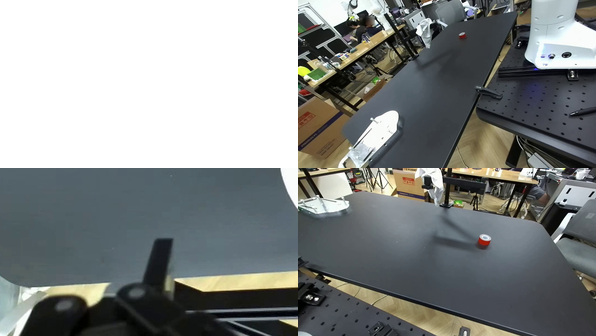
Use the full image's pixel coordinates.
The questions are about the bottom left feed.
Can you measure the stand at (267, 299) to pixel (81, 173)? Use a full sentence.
A string stretched from the stand at (267, 299) to pixel (81, 173) would measure 12.8 inches.
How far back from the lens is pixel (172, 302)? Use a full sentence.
Pixel (172, 302) lies at roughly 4.4 inches from the camera.
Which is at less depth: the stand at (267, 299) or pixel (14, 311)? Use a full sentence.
In the depth comparison of the stand at (267, 299) and pixel (14, 311), the closer one is the stand at (267, 299).
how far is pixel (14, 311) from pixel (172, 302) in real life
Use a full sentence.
Pixel (172, 302) and pixel (14, 311) are 54.8 inches apart.
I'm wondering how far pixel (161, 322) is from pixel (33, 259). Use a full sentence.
The estimated distance from pixel (161, 322) to pixel (33, 259) is 26.8 inches.
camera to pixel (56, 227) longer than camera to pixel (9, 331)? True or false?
False.
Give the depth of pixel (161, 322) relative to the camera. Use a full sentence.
Pixel (161, 322) appears at a camera distance of 3.9 inches.
